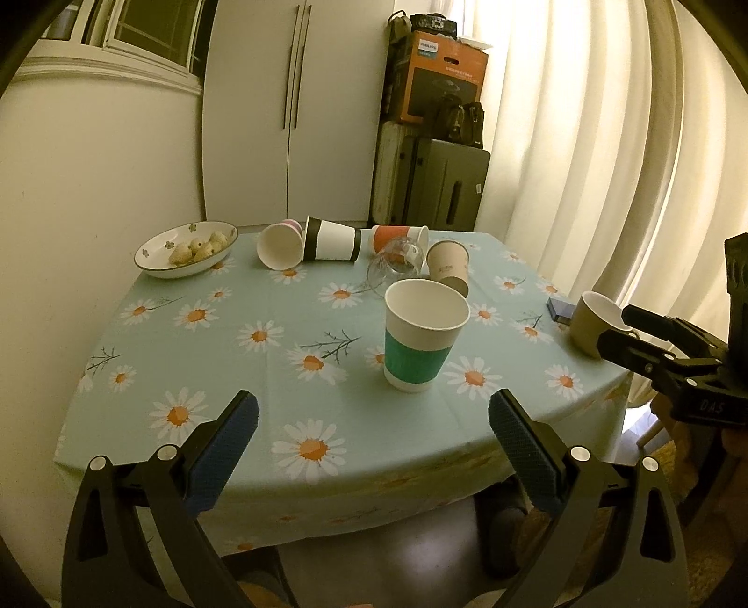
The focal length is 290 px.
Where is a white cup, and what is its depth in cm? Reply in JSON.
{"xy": [281, 241], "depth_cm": 41.8}
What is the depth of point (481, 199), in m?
1.294
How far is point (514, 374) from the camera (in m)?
0.306
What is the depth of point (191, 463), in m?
0.060
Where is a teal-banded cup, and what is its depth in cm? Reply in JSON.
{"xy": [427, 315], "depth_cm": 26.9}
